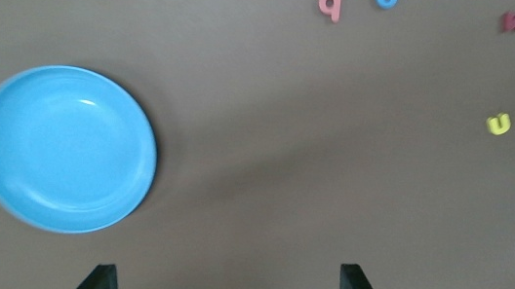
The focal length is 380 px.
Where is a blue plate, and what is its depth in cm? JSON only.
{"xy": [65, 154], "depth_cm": 44.4}
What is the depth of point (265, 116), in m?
0.458
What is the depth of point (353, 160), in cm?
47.6
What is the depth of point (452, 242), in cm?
51.0
